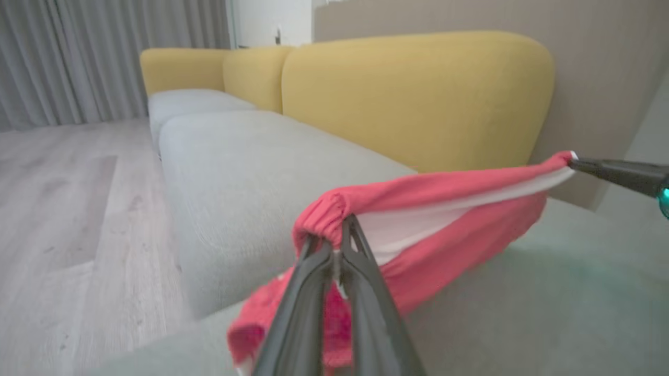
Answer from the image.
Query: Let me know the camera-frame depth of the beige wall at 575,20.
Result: 60.0 cm.
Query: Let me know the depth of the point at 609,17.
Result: 54.8 cm.
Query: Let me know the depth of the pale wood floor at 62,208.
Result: 104.1 cm.
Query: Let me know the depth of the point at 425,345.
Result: 20.4 cm.
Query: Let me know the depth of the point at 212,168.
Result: 57.6 cm.
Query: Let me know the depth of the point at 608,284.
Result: 26.9 cm.
